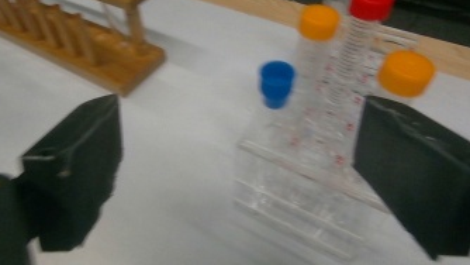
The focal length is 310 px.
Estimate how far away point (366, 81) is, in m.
0.203
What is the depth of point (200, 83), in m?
0.305
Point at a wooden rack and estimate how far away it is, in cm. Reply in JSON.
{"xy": [110, 57], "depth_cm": 31.4}
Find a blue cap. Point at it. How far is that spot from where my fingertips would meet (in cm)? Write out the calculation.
Where the fingertips would meet: pixel (231, 113), depth ≈ 11.2 cm
Blue cap: pixel (277, 72), depth ≈ 14.0 cm
Forward = object depth − fingertip depth = 14.0 − 11.2 = 2.8 cm
Right of the fingertips ≈ 2.3 cm
Down from the fingertips ≈ -1.7 cm
Straight-line distance = √(forward² + right² + down²) = √(2.8² + 2.3² + (-1.7)²) = 4.0 cm
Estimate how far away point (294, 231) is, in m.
0.198
